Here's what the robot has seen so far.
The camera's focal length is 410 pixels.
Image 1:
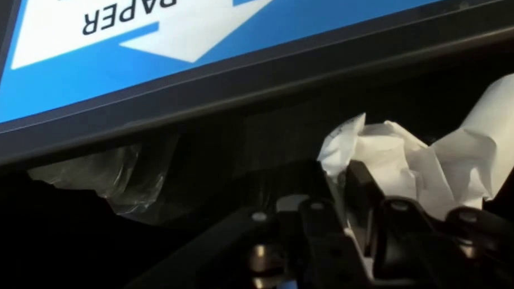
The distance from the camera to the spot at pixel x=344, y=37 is 18.0 cm.
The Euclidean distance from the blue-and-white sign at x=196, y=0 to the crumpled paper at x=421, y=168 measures 14.3 cm.
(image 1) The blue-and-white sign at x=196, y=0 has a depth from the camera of 22.0 cm.
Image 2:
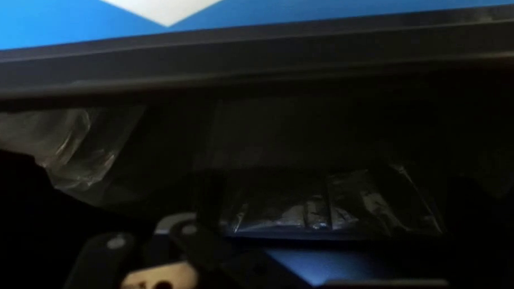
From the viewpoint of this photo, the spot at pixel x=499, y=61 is 14.2 cm away.
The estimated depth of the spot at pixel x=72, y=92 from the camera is 17.9 cm.
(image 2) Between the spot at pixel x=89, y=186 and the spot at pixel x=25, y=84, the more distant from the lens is the spot at pixel x=89, y=186.
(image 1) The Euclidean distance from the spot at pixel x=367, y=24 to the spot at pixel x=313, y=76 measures 3.3 cm.
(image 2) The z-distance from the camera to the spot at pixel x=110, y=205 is 41.3 cm.
